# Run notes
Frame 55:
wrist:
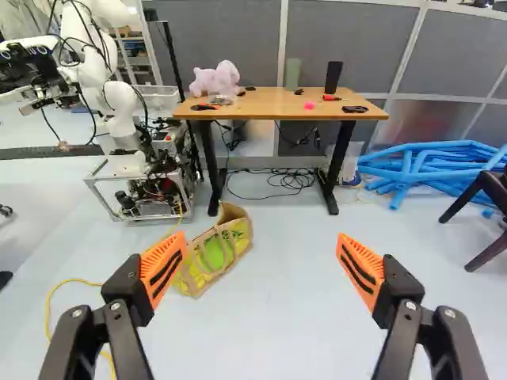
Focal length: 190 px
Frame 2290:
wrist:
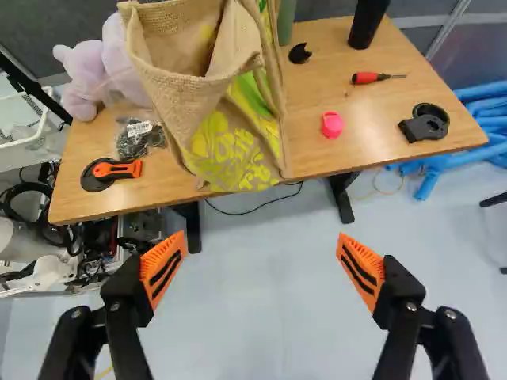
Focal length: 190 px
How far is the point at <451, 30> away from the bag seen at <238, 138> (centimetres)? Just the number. 143
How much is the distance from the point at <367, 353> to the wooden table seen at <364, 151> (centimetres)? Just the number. 98
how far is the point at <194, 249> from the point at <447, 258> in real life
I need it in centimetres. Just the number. 141
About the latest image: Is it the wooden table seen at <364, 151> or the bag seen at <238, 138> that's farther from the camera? wooden table
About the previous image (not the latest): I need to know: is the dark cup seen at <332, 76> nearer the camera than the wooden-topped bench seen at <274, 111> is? no
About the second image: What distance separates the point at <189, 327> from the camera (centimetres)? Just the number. 92
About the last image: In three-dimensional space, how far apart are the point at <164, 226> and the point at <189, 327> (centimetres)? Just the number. 53
